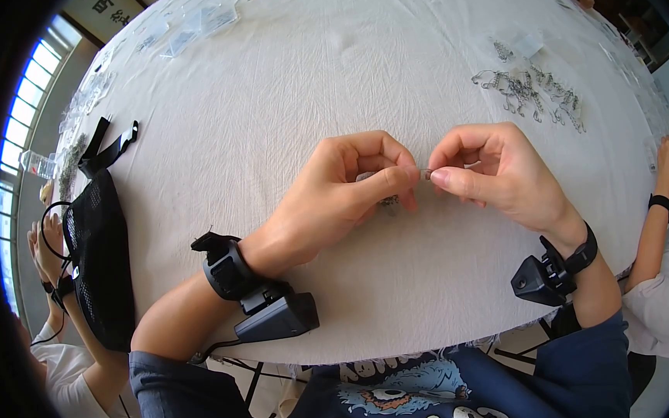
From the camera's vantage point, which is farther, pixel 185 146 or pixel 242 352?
pixel 185 146

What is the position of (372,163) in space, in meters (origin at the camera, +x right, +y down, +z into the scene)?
(0.028, -0.034, 0.174)

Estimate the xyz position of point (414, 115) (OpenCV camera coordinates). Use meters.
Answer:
(0.076, -0.092, 0.210)

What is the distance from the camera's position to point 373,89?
0.220m

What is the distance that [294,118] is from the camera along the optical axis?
0.737 ft

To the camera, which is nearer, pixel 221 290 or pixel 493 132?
pixel 493 132

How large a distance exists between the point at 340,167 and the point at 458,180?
0.076m

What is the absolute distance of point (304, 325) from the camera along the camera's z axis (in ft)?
0.489

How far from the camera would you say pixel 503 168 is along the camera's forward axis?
0.128 metres

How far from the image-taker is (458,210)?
7.53 inches

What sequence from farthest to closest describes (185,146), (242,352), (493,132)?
(185,146) → (242,352) → (493,132)

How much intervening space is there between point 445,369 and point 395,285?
19.4cm

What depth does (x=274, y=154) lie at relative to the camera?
220mm

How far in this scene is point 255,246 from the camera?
0.483 ft

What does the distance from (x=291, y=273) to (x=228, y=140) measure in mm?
154

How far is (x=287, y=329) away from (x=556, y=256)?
218 mm

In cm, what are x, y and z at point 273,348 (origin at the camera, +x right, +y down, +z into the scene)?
(-6.0, 12.7, 18.8)

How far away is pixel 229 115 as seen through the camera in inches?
9.35

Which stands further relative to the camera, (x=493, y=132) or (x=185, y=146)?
(x=185, y=146)

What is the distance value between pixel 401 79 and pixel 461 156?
11.5 cm

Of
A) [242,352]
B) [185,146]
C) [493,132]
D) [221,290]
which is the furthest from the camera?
[185,146]

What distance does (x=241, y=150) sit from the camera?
0.742ft

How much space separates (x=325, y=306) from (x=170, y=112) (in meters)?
0.319
